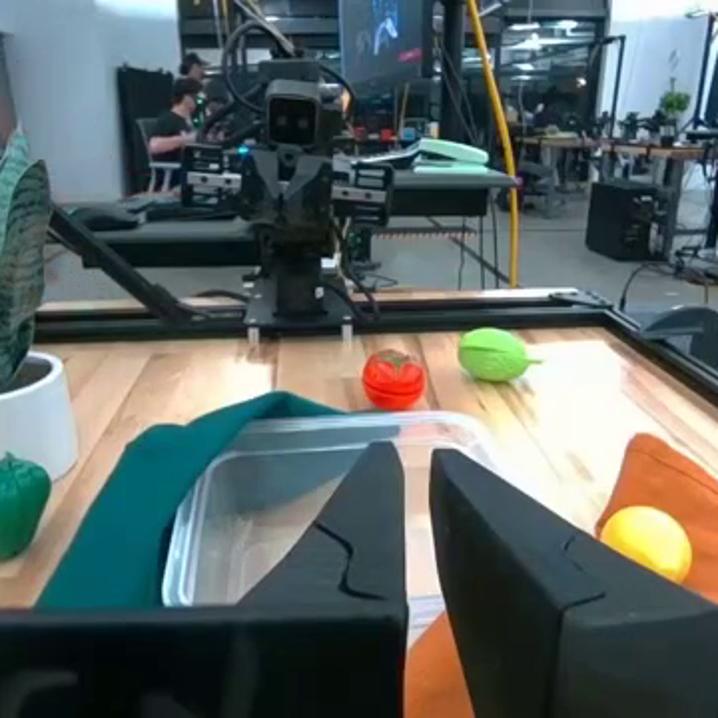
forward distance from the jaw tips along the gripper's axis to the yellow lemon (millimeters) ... 191
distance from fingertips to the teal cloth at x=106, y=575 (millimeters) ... 224
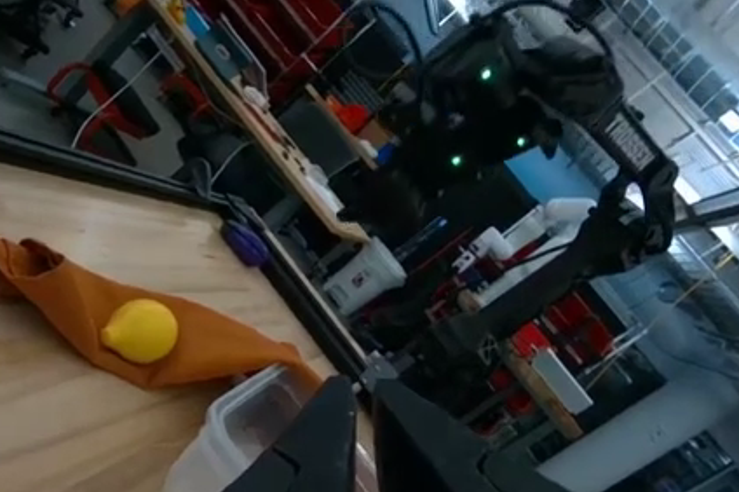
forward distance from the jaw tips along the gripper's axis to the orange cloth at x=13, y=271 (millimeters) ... 208
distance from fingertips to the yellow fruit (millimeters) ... 294
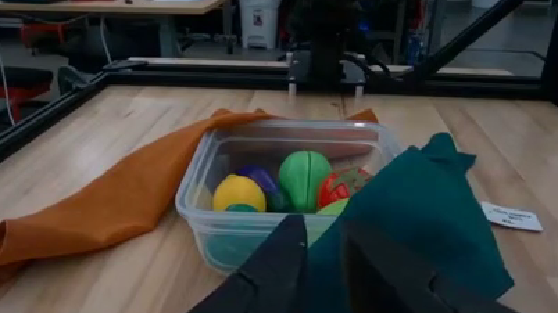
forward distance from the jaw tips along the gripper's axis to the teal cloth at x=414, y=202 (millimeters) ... 162
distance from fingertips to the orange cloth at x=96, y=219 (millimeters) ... 325
